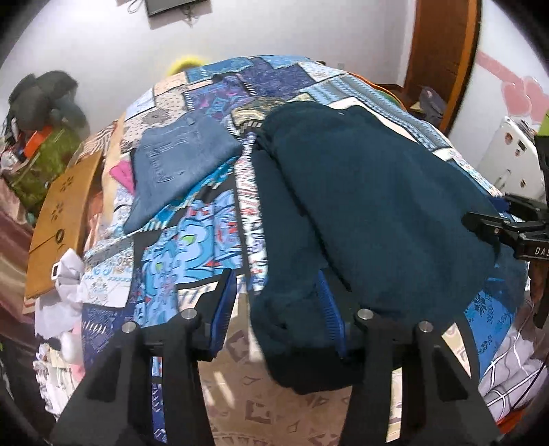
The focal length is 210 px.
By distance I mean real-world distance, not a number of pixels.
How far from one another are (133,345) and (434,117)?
212.4 centimetres

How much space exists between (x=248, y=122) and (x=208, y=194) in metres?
0.209

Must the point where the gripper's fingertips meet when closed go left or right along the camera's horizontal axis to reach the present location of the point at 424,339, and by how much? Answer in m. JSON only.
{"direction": "right", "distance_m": 0.054}

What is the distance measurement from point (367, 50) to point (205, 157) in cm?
207.7

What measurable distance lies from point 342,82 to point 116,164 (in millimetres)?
677

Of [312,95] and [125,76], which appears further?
[125,76]

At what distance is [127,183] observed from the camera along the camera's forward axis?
38.8 cm

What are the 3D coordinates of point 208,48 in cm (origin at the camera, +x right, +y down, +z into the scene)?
(-46.0, -119.0, 104.3)

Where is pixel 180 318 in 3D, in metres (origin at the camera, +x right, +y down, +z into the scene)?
(-0.037, 0.038, 0.070)

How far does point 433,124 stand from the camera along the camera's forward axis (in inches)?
52.39

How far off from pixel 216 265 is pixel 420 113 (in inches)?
86.05

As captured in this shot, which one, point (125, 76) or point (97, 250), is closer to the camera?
point (97, 250)

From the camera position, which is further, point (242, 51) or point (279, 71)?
point (242, 51)

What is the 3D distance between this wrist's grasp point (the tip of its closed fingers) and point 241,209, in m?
0.100

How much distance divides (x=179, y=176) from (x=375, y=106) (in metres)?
0.464

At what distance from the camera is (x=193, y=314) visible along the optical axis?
0.073 metres

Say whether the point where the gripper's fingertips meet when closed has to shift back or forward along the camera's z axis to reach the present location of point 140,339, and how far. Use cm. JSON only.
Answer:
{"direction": "back", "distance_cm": 7.4}

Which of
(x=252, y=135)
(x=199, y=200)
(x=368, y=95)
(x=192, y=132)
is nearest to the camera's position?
(x=199, y=200)

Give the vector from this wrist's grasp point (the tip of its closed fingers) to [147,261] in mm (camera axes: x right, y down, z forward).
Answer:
(-179, 23, 124)

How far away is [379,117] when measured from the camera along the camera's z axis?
0.383 metres

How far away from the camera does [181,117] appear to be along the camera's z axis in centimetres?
47.4

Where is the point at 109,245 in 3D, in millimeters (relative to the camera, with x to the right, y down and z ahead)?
(-290, 44, 284)

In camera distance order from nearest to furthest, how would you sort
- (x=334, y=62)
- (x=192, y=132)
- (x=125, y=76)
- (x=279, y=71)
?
(x=192, y=132)
(x=279, y=71)
(x=125, y=76)
(x=334, y=62)

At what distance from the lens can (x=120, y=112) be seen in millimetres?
1104

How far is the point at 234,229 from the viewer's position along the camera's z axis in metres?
0.199

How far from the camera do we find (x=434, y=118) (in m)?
1.281

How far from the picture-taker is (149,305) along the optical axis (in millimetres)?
204
